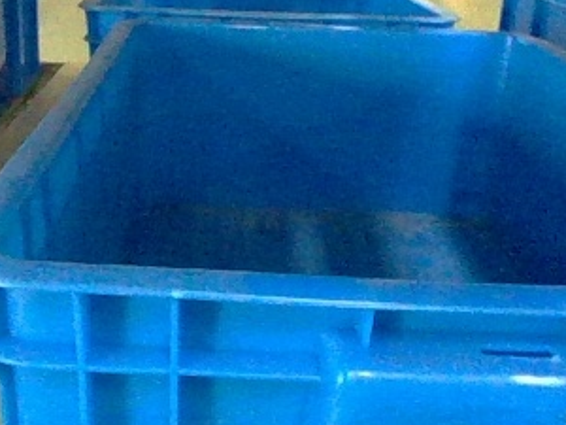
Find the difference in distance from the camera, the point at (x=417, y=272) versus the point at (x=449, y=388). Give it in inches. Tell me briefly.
14.4 in farther.
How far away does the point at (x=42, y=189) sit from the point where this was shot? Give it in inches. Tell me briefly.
The depth is 10.8 in.
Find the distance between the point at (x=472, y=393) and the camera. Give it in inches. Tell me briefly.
About 8.1 in.
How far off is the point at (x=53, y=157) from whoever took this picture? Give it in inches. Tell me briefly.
11.7 in from the camera.
